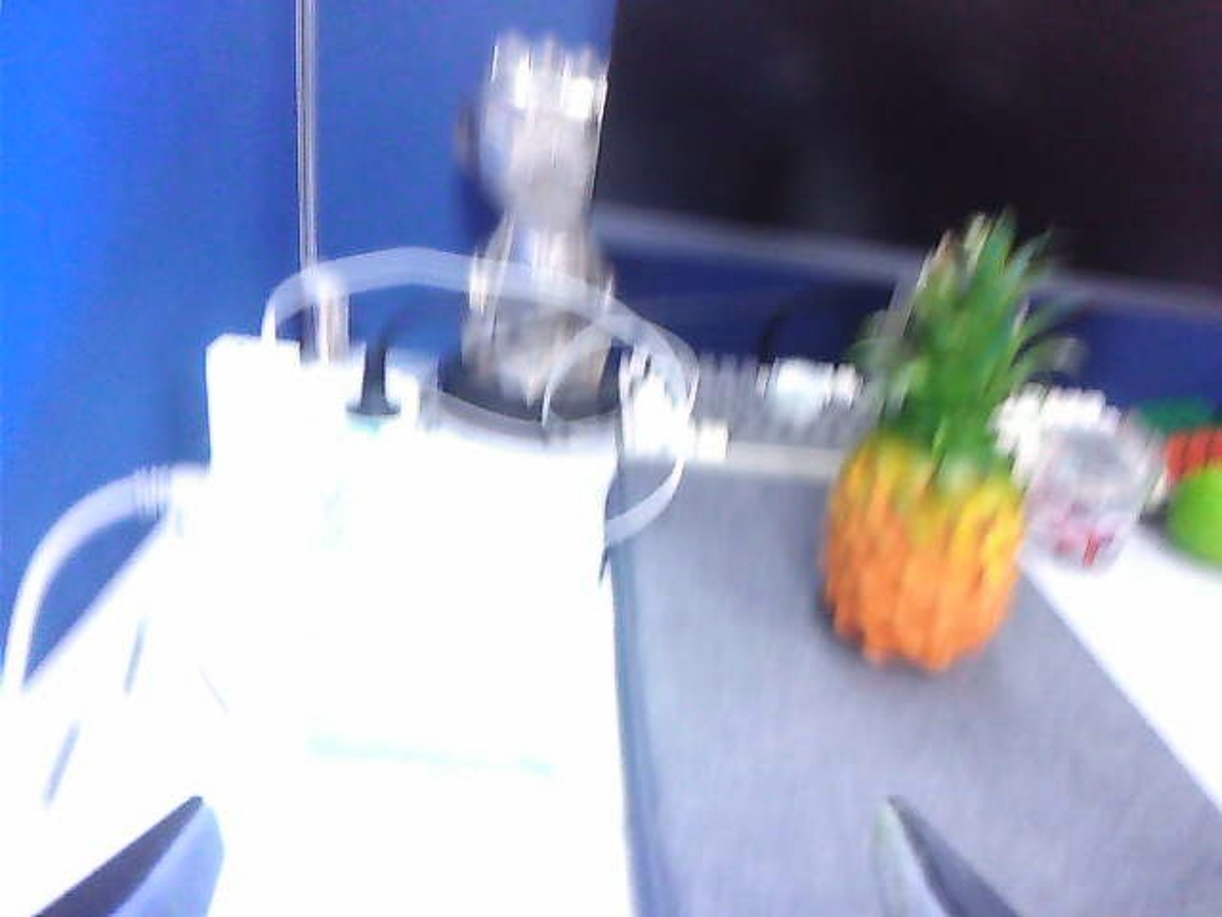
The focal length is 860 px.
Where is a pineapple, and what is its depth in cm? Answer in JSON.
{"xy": [927, 497], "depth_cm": 41.5}
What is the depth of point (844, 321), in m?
0.793
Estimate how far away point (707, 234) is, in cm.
60.9
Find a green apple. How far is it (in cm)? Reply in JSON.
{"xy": [1194, 520], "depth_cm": 65.5}
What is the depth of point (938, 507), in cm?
41.4
